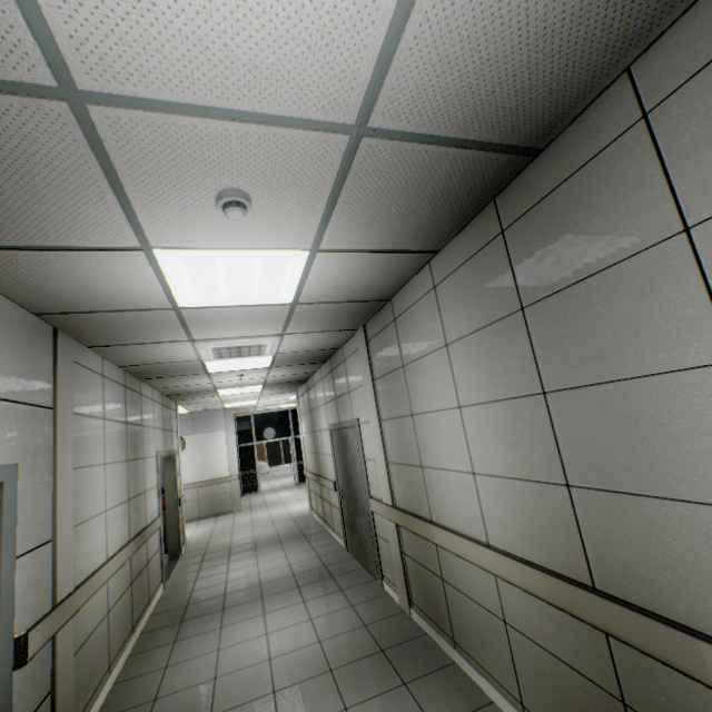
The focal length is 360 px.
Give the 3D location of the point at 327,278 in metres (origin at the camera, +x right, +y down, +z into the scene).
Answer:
(-0.23, -0.63, 2.91)

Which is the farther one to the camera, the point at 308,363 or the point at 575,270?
the point at 308,363

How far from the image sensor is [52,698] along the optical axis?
2.52 m

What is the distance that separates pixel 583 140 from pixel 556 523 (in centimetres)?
192

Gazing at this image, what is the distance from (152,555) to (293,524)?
373 cm

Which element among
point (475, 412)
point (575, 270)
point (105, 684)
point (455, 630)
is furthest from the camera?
point (105, 684)

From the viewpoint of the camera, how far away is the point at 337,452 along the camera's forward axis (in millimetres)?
6246

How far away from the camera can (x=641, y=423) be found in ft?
4.88

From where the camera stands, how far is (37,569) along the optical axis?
8.17 ft

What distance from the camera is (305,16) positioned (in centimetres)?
105

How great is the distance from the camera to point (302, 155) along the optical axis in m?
1.58

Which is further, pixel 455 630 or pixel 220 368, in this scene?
pixel 220 368

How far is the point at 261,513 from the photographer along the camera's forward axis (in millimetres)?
10508

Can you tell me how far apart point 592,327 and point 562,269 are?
329mm

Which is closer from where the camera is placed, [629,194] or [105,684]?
[629,194]

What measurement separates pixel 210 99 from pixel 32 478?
283cm

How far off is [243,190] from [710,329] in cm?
199

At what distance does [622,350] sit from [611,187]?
2.30 ft

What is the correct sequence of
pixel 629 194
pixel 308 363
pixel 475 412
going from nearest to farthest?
pixel 629 194
pixel 475 412
pixel 308 363

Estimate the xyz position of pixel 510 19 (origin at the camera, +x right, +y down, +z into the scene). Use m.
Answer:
(0.50, -1.09, 1.15)

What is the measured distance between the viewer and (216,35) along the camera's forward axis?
3.50ft

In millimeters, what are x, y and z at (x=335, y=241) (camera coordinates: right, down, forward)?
(-136, -754, 2354)

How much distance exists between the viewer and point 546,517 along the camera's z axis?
6.57 ft
